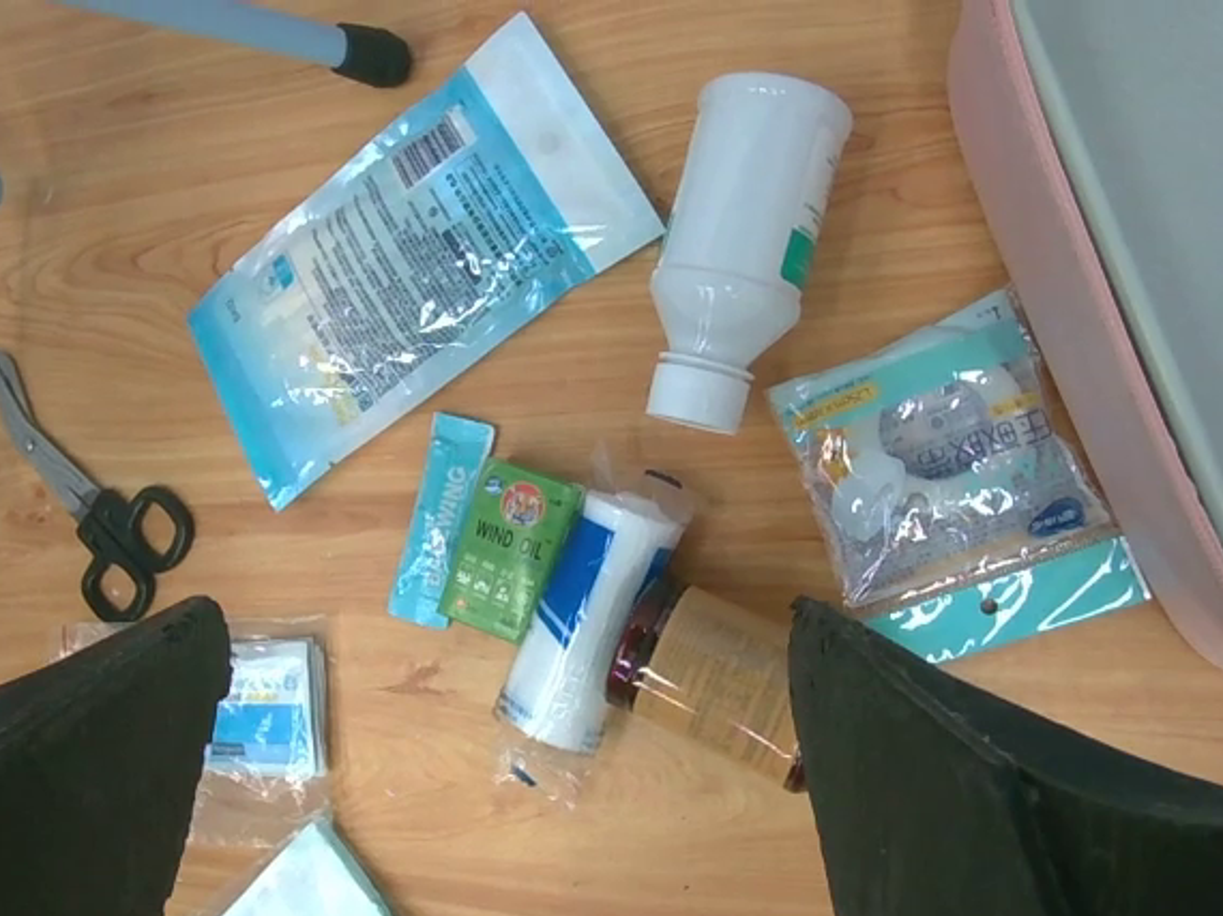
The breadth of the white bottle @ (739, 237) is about 4.2 cm.
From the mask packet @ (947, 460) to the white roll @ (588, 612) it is 11.5 cm.
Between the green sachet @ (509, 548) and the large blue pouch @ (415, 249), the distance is 11.1 cm.
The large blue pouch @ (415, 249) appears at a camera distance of 32.4 cm.
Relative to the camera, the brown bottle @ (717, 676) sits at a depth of 26.1 cm.
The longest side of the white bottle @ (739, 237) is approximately 10.0 cm.
